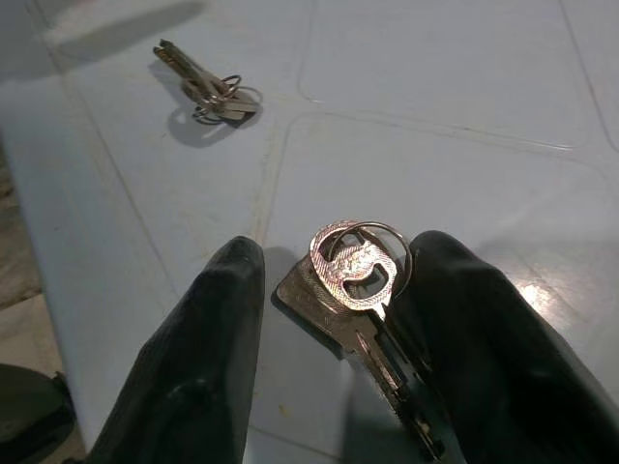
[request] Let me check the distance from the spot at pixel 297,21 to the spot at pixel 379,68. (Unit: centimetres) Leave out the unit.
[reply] 4.4
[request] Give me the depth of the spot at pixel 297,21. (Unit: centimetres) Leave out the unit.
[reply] 16.5
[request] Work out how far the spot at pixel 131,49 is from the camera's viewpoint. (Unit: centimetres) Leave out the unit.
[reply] 15.7
